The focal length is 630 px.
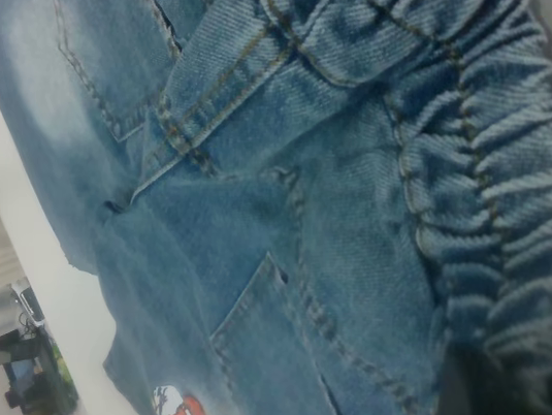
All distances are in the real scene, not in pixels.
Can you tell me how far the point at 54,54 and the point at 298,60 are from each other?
22.8 centimetres

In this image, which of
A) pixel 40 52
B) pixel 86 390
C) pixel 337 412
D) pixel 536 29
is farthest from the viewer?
pixel 86 390

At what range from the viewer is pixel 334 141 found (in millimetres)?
172

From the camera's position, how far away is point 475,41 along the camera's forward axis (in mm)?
130

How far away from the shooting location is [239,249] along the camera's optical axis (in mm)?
243

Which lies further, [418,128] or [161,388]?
[161,388]

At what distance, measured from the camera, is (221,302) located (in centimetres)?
27.4

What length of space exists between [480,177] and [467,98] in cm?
1.7

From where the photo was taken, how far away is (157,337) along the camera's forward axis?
36.1cm

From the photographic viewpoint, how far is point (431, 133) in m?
0.144

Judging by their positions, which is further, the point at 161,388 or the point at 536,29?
the point at 161,388

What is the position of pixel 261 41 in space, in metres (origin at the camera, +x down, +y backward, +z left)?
(-0.042, -0.159, 0.004)

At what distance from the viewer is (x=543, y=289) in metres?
0.130

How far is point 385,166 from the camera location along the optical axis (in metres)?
0.160

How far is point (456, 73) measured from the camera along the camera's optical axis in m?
0.135

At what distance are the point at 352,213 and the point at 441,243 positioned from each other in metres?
0.035

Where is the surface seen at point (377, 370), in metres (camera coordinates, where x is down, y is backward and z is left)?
(0.050, -0.192, -0.031)

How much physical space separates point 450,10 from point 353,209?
0.065 meters

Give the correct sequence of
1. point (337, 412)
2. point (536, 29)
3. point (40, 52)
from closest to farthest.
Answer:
point (536, 29) → point (337, 412) → point (40, 52)

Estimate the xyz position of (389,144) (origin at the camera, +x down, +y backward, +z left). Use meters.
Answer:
(-0.016, -0.156, -0.028)

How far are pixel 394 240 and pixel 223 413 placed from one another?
7.85 inches

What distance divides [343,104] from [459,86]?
0.032 metres

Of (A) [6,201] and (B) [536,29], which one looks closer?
(B) [536,29]
